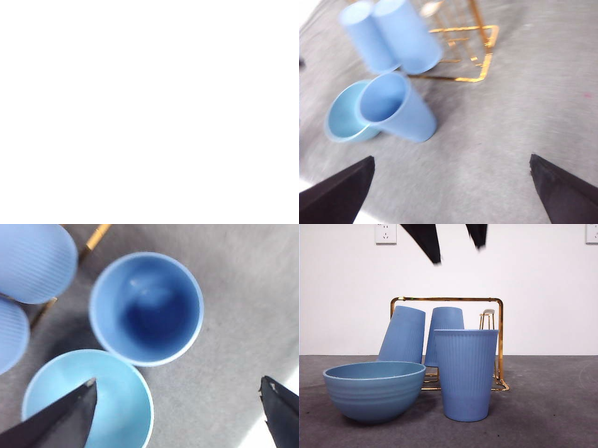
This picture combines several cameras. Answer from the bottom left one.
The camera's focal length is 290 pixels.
Q1. my fingertips and the cup at (146, 308): how far apart?
A1. From the end effector fingertips to the cup at (146, 308) it is 20.3 cm.

